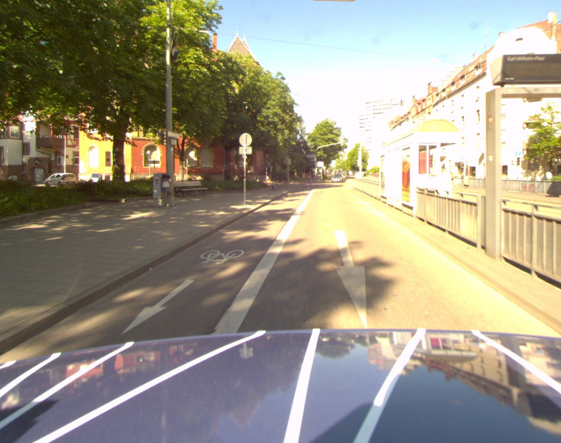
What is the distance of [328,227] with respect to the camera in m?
9.31

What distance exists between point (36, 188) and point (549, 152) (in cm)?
4806

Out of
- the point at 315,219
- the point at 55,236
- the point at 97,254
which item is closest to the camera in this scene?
the point at 97,254

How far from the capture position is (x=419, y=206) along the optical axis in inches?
329

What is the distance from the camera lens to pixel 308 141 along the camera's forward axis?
5901 cm

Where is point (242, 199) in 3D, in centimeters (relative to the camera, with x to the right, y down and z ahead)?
(-199, -125, 1761)

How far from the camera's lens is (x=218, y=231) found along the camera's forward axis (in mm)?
8979

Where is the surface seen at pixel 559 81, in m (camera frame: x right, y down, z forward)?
(4.16, -2.04, 3.92)

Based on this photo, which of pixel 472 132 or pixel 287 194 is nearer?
pixel 287 194

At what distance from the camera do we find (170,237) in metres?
8.01

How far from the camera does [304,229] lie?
29.8 feet

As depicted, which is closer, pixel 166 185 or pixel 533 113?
pixel 166 185

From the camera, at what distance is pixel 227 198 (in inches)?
713

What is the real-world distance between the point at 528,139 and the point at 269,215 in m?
40.9

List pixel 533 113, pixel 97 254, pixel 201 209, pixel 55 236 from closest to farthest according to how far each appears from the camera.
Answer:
pixel 97 254 → pixel 55 236 → pixel 201 209 → pixel 533 113

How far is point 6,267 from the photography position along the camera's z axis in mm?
5696

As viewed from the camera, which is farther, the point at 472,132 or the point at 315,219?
the point at 472,132

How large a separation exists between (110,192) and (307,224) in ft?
35.0

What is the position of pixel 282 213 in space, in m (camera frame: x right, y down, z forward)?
(0.15, -0.33, 12.50)

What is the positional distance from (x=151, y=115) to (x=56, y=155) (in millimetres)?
41392

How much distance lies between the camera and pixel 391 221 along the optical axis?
9637mm

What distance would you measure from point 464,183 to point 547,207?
44.6 feet

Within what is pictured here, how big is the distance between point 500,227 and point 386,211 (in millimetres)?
7243
